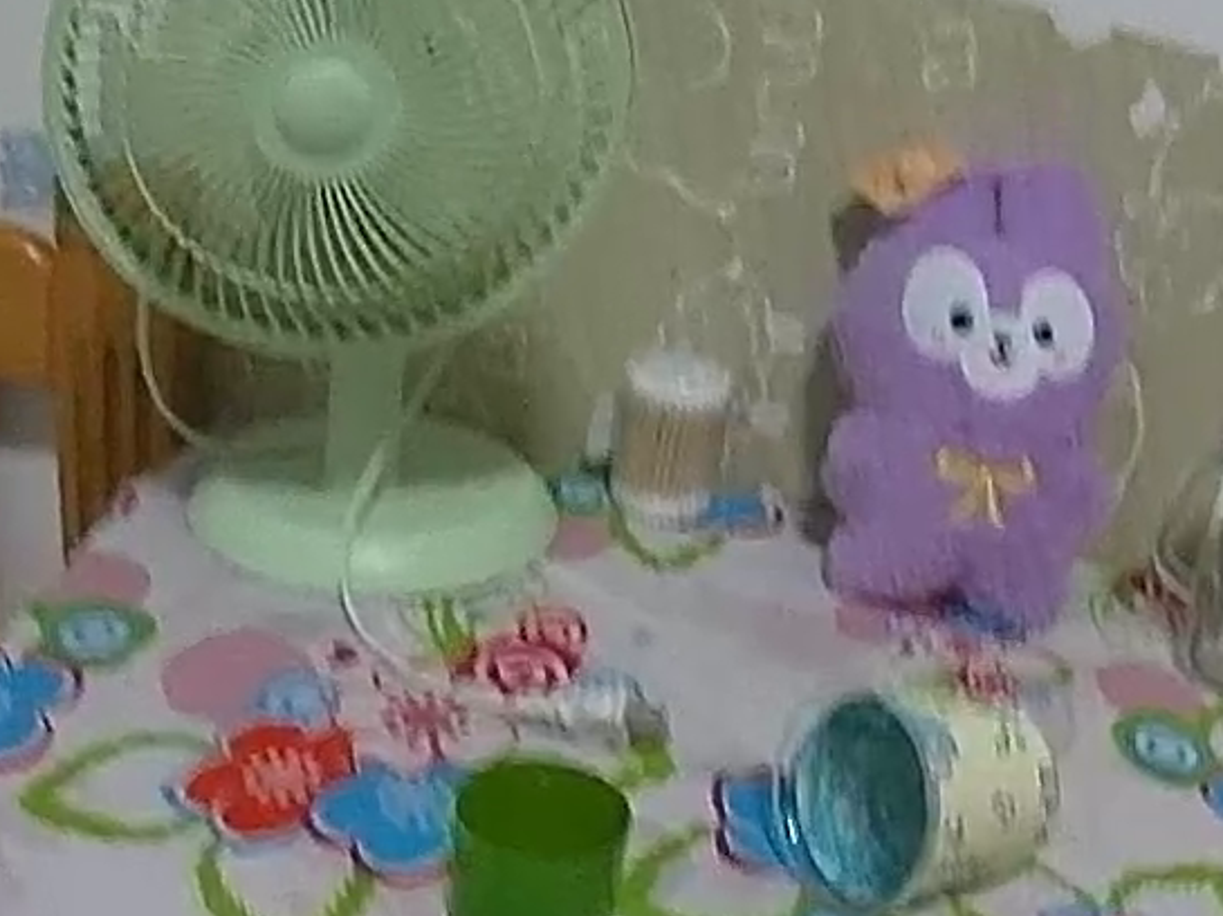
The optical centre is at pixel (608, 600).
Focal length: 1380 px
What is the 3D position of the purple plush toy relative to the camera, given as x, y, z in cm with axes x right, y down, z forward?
(16.3, -16.1, 61.0)
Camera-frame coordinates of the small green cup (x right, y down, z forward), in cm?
(-2.9, 4.9, 42.1)
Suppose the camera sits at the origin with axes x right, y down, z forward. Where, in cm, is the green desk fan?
(-10.1, -21.1, 43.6)
